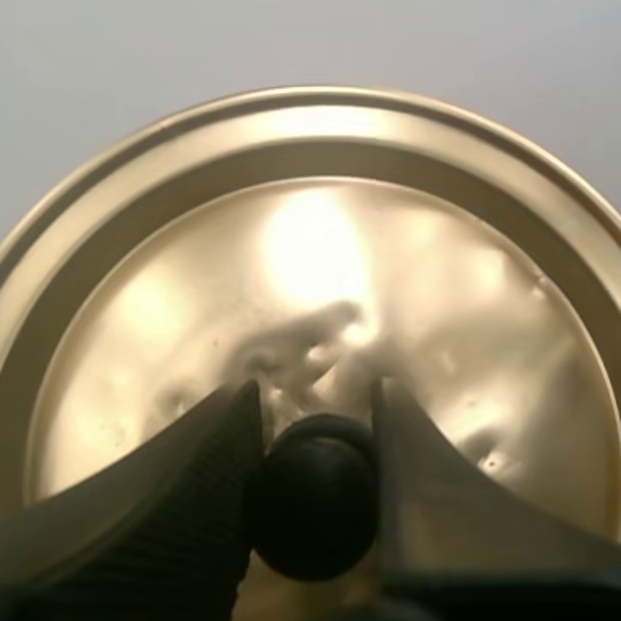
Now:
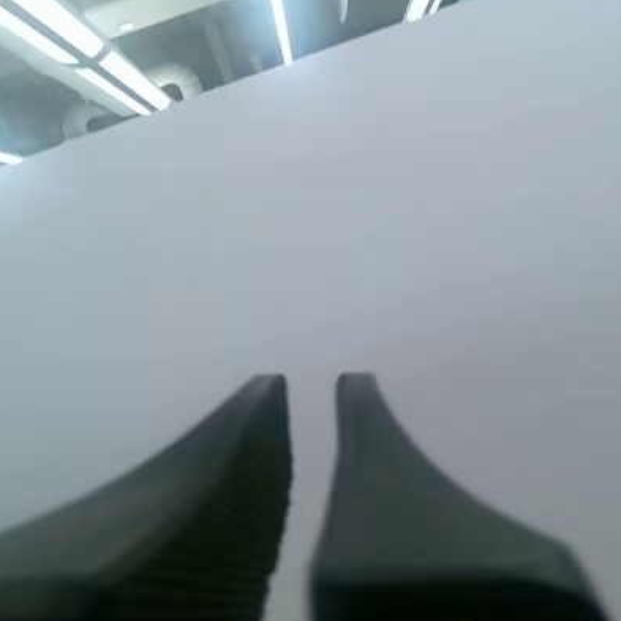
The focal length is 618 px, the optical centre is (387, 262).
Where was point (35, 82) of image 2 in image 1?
out of view
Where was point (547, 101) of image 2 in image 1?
out of view
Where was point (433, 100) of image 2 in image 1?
out of view
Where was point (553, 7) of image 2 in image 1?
out of view
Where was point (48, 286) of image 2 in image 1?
out of view
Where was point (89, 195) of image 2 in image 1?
out of view
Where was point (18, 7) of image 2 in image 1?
out of view
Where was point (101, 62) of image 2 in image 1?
out of view
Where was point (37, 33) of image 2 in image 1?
out of view
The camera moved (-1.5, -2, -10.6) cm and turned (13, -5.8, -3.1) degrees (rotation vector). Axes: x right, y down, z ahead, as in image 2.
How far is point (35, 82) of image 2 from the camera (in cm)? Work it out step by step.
Match in image 1: out of view, so can't triangulate
Estimated depth ≈ 399.5 cm
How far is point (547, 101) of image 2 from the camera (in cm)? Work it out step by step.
Match in image 1: out of view, so can't triangulate
Estimated depth ≈ 48.3 cm
